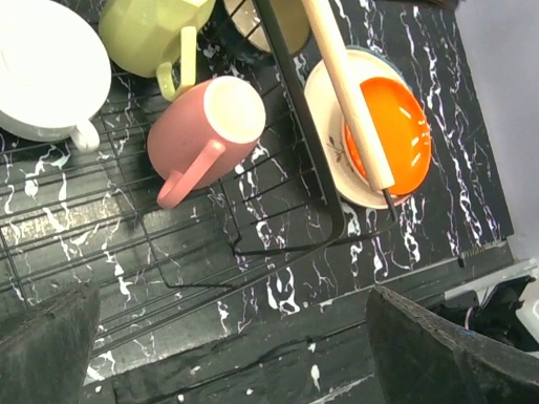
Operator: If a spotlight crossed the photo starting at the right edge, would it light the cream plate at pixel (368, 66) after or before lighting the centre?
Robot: before
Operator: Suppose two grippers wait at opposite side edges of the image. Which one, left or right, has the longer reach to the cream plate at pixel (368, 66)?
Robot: left
